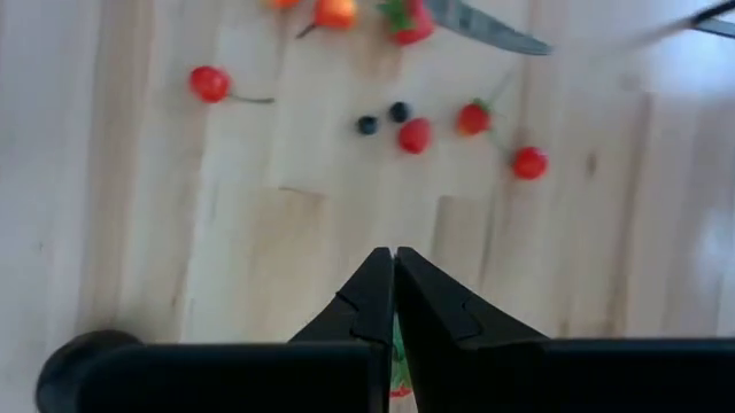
1. how far between the strawberry at 415,133 and the slim knife at 461,17
3.9 in.
2. How wide is the strawberry at 415,133, for grasping purposes?
0.9 in.
3. How far away does the slim knife at 461,17 sit from the point where this was shot?
11.1 in.
